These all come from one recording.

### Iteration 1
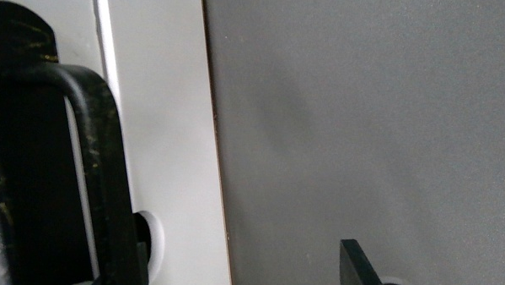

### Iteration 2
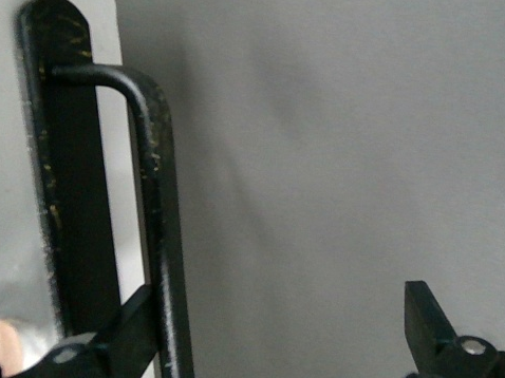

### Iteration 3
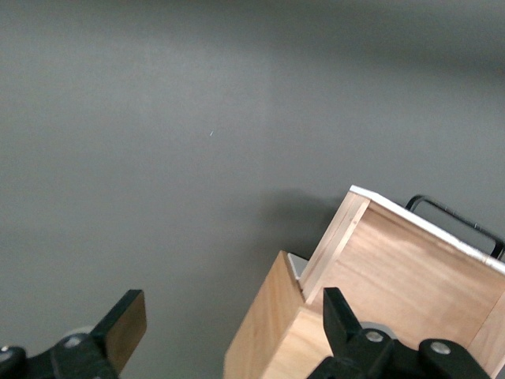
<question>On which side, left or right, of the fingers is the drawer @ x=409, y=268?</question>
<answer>Easy: right.</answer>
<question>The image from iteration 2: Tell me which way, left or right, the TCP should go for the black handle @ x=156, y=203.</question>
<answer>For the black handle @ x=156, y=203, it's left.</answer>
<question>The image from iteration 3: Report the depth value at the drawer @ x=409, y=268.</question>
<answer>Maybe 478 mm.</answer>
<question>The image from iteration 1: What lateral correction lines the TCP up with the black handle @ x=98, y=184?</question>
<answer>Estimate: 43 mm left.</answer>
